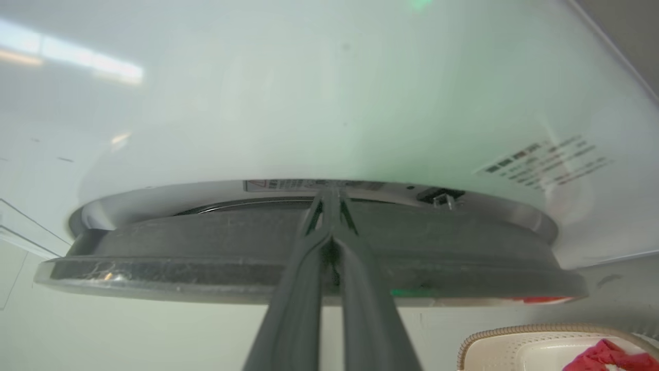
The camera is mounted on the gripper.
I need to know which of point (491, 348) and point (573, 326) is farther from the camera.
Answer:
Point (491, 348)
For this image, determine the depth of point (557, 325).
Answer:
34.9 cm
Please determine how far apart point (557, 325) and point (491, 348) are.
Answer:
16.7 cm
